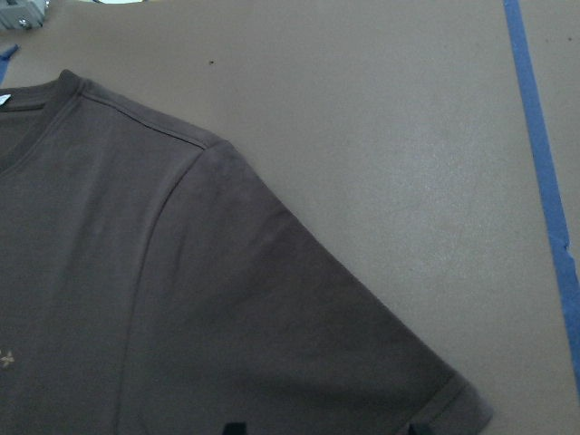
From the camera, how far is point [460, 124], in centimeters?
Somewhere near 26.0 cm.
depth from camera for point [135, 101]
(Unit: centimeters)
The camera is 31.1 cm from point [135, 101].
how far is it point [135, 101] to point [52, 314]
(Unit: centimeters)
Somewhere around 16.0 cm.
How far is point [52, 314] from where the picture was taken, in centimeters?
The camera is 24.4 cm from point [52, 314].
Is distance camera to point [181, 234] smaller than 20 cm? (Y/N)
N
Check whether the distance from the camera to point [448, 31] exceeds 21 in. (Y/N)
N
